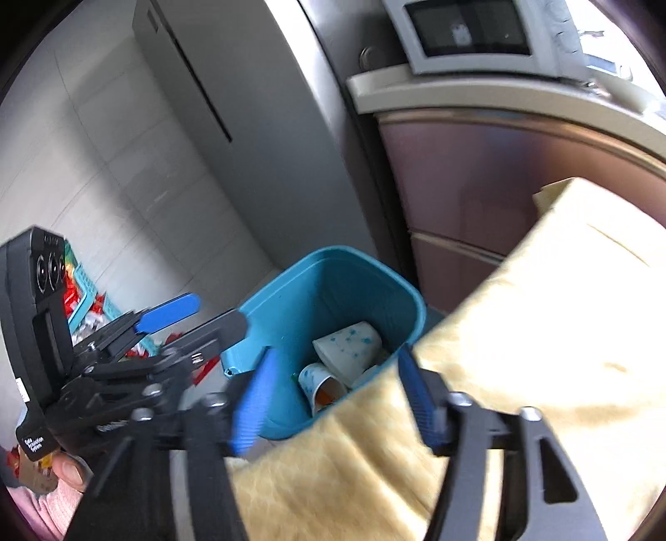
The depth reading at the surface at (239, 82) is 46.0 cm.
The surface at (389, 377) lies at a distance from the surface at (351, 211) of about 54.1 cm.
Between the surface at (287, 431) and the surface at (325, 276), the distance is 21.1 cm.
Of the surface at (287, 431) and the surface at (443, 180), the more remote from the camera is the surface at (443, 180).
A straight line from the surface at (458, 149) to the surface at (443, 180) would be 9.0 cm long.
